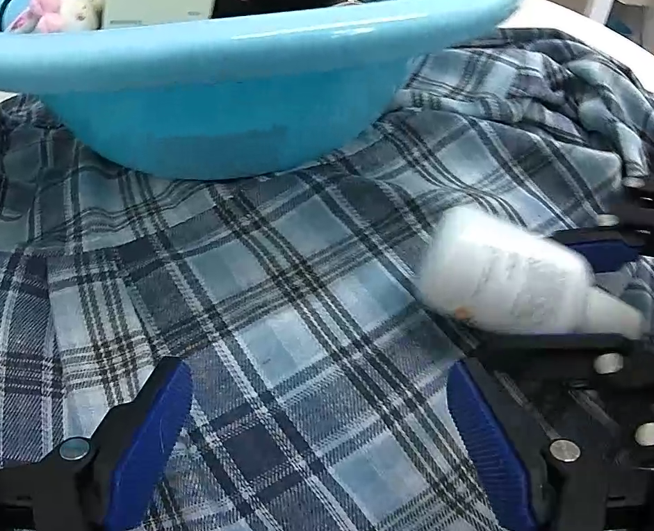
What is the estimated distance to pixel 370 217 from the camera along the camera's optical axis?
0.196 metres

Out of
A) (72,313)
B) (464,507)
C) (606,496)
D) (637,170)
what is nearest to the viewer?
(606,496)

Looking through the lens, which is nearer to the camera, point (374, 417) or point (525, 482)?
point (525, 482)

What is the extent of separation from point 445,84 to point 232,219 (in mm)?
157

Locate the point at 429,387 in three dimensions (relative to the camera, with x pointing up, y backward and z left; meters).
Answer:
(-0.045, -0.149, -0.037)

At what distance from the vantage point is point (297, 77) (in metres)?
0.125

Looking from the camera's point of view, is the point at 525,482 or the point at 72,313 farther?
the point at 72,313

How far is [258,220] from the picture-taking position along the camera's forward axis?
193mm

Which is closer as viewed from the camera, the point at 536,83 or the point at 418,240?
the point at 418,240

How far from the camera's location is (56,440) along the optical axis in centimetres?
12.5

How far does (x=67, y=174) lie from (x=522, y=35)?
1.048ft

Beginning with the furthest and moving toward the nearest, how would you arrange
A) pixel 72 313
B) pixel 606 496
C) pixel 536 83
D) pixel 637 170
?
pixel 536 83 → pixel 637 170 → pixel 72 313 → pixel 606 496

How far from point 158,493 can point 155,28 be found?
0.459 ft

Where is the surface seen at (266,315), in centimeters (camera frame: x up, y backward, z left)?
(-1.9, -16.5, 2.4)

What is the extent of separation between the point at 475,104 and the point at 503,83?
23mm

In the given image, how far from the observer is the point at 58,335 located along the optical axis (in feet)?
0.465

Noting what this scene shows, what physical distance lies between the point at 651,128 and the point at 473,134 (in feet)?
0.424

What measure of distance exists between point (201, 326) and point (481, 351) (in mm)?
108

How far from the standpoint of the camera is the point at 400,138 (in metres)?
0.224

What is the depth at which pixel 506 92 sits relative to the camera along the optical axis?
21.9cm

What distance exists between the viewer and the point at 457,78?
24.0cm

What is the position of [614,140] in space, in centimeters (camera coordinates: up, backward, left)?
(7.2, -20.4, -17.1)

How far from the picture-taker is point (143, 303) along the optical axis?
164 mm
